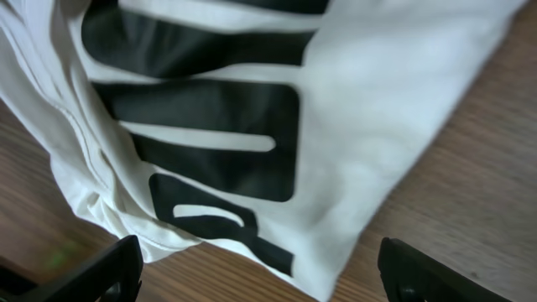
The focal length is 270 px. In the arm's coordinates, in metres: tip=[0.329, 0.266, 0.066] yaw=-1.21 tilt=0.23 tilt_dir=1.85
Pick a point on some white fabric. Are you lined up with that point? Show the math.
White fabric: pixel (398, 51)
Where the gripper would land: (294, 163)
Offset right in the image ≈ 0.044 m
Offset up in the image ≈ 0.061 m
Image right, in the arm's axes = (cos(yaw), sin(yaw)) = (cos(-1.21), sin(-1.21)) = (0.353, -0.936)
Image up, in the arm's axes = (-sin(yaw), cos(yaw)) = (0.936, 0.353)
Move = offset right × image right + offset up × image up = 0.044 × (0.353, -0.936) + 0.061 × (0.936, 0.353) = (0.073, -0.020) m
Target = tip + move = (0.329, 0.266) + (0.073, -0.020) = (0.402, 0.246) m
Length of the move = √(0.073² + (-0.020)²) = 0.076 m
Lined up (within 0.02 m)? 0.076 ≥ 0.02, so no
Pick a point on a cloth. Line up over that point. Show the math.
Cloth: pixel (233, 118)
Where the gripper would land: (294, 163)
Offset right in the image ≈ -0.035 m
Offset up in the image ≈ 0.024 m
Image right, in the arm's axes = (cos(yaw), sin(yaw)) = (cos(-1.21), sin(-1.21)) = (0.353, -0.936)
Image up, in the arm's axes = (-sin(yaw), cos(yaw)) = (0.936, 0.353)
Move = offset right × image right + offset up × image up = -0.035 × (0.353, -0.936) + 0.024 × (0.936, 0.353) = (0.010, 0.041) m
Target = tip + move = (0.329, 0.266) + (0.010, 0.041) = (0.339, 0.307) m
Length of the move = √(0.010² + 0.041²) = 0.042 m
Lined up to begin with (within 0.02 m)? 0.042 ≥ 0.02, so no
